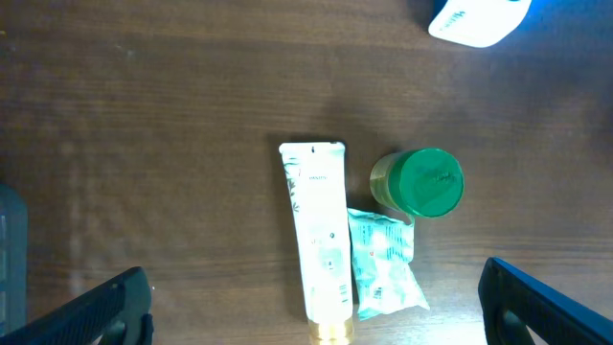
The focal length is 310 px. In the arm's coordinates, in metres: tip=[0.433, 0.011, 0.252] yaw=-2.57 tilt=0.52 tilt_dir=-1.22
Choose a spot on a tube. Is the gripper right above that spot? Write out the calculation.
Tube: at (313, 159)
Spot straight below the gripper: (277, 214)
Offset right in the image ≈ 0.037 m
Offset up in the image ≈ 0.062 m
Image right, in the arm's axes = (cos(yaw), sin(yaw)) = (cos(-2.57), sin(-2.57)) = (-0.841, -0.541)
Image up, in the arm's axes = (-sin(yaw), cos(yaw)) = (0.541, -0.841)
Move = offset right × image right + offset up × image up = 0.037 × (-0.841, -0.541) + 0.062 × (0.541, -0.841) = (0.002, -0.072) m
Target = tip + move = (0.433, 0.011) + (0.002, -0.072) = (0.435, -0.061) m
Length of the move = √(0.002² + (-0.072)²) = 0.072 m
Lined up (within 0.02 m)? 0.072 ≥ 0.02, so no
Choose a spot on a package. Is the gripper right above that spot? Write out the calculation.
Package: at (390, 292)
Spot straight below the gripper: (277, 214)
Offset right in the image ≈ 0.123 m
Offset up in the image ≈ -0.083 m
Image right, in the arm's axes = (cos(yaw), sin(yaw)) = (cos(-2.57), sin(-2.57)) = (-0.841, -0.541)
Image up, in the arm's axes = (-sin(yaw), cos(yaw)) = (0.541, -0.841)
Move = offset right × image right + offset up × image up = 0.123 × (-0.841, -0.541) + (-0.083) × (0.541, -0.841) = (-0.148, 0.003) m
Target = tip + move = (0.433, 0.011) + (-0.148, 0.003) = (0.285, 0.014) m
Length of the move = √((-0.148)² + 0.003²) = 0.148 m
Lined up (within 0.02 m)? 0.148 ≥ 0.02, so no
